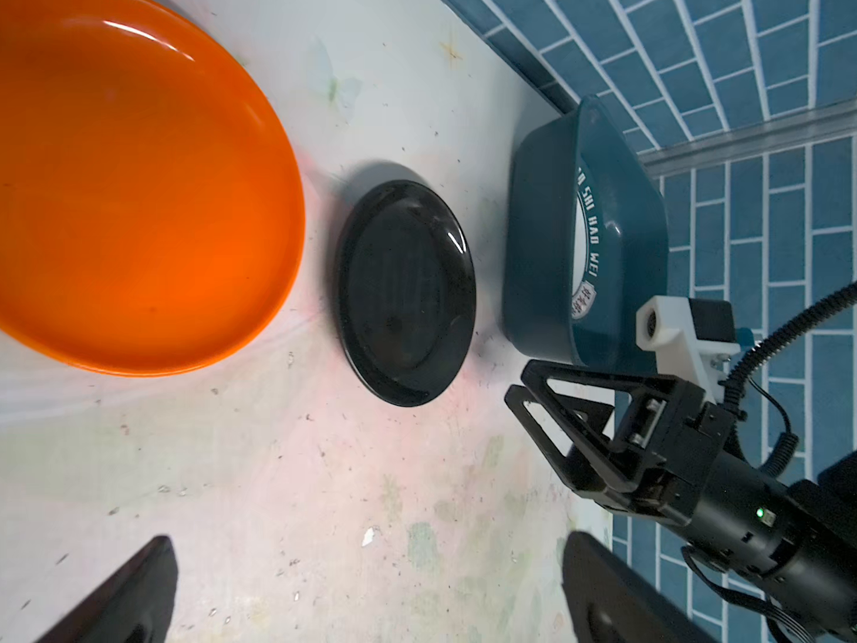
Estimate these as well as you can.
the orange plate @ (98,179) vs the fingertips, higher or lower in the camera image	Higher.
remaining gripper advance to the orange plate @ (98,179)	11.5 centimetres.
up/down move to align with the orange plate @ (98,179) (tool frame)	Up 6.1 centimetres.
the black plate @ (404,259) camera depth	29.3 centimetres.
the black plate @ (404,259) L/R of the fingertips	Right.
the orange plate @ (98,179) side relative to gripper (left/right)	Left.
